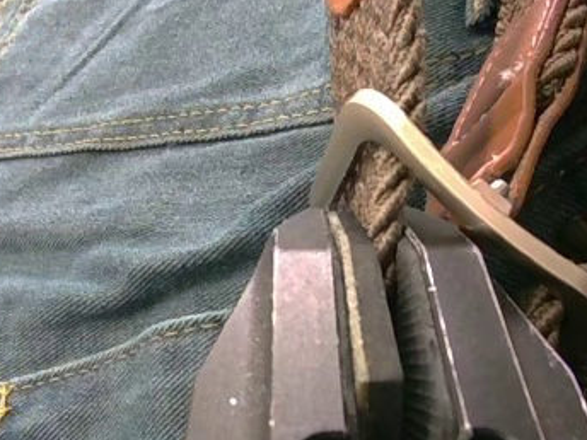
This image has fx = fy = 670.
Are the camera and the buckle at (453,200) separated by more than 1 inch? (Y/N)
Y
Farther one, point (123,287) or point (263,40)?
point (263,40)
Calculate the distance from point (29,219) to the buckle at (453,200).
6.6 inches
Who is nearer to the camera, point (130,394) or point (572,307)?
point (572,307)
Taking 3 inches as the threshold, is point (205,304) beyond it from the camera? (Y/N)
Y
